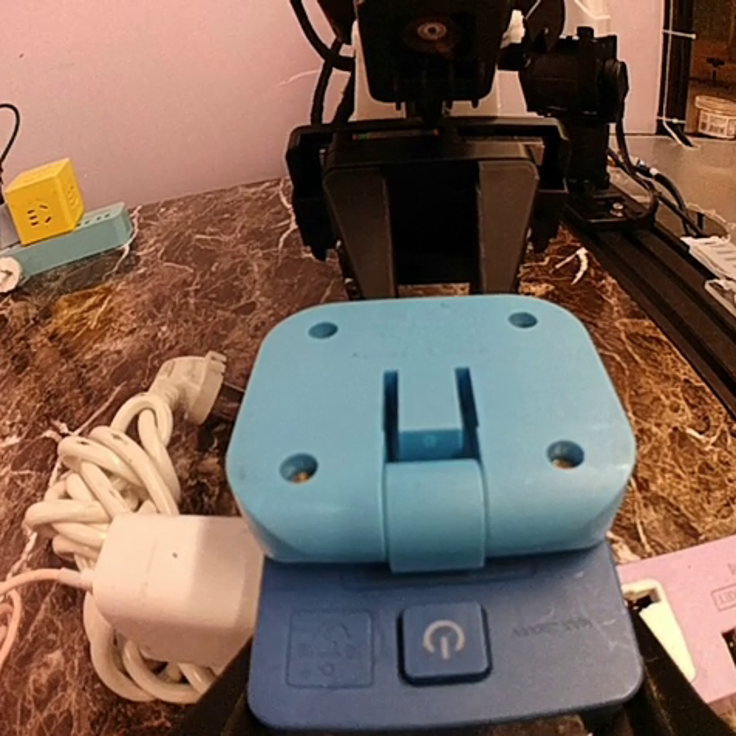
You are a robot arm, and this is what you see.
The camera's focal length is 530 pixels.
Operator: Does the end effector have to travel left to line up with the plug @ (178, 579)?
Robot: yes
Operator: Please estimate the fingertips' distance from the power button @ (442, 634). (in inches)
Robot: ~1 in
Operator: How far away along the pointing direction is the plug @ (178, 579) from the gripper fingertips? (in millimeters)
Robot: ~8 mm
